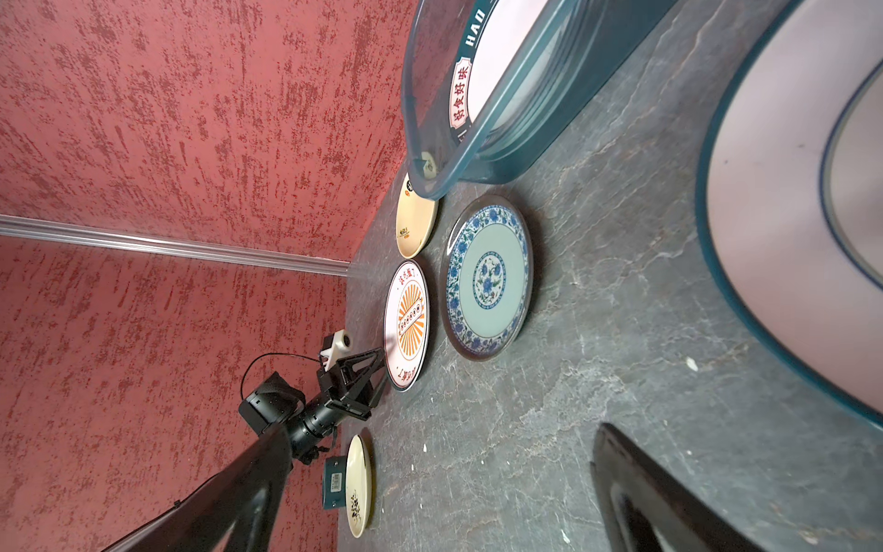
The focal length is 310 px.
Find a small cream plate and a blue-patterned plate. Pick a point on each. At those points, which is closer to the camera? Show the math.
Small cream plate: at (354, 470), depth ≈ 62.0 cm
Blue-patterned plate: at (489, 251), depth ≈ 31.4 cm
Comparison: 31.4 < 62.0
Closer: blue-patterned plate
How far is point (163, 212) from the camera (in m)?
0.74
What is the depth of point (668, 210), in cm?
17.3
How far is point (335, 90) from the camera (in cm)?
51.2
